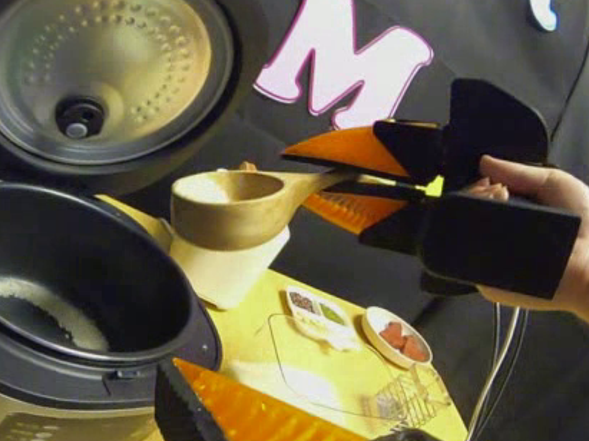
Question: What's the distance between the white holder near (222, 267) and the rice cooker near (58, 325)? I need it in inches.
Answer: 11.9

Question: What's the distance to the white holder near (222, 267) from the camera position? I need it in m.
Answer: 0.630

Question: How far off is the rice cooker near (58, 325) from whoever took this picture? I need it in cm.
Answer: 34.4

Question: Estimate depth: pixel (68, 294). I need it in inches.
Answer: 14.8

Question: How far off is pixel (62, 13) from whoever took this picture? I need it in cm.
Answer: 24.7

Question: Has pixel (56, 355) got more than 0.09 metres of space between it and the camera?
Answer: yes

